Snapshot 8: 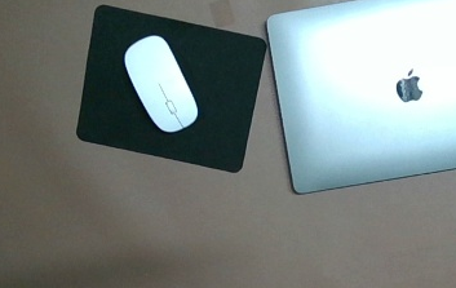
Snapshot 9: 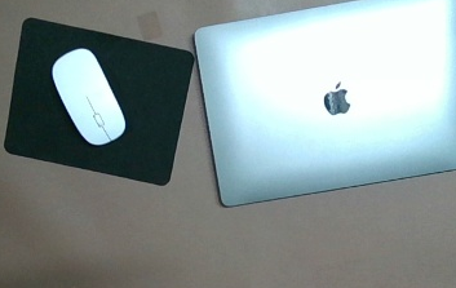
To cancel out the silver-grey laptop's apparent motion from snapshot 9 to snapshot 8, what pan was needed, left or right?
Right
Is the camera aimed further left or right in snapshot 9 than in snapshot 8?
Right
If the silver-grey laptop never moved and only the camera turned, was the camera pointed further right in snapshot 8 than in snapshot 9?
No
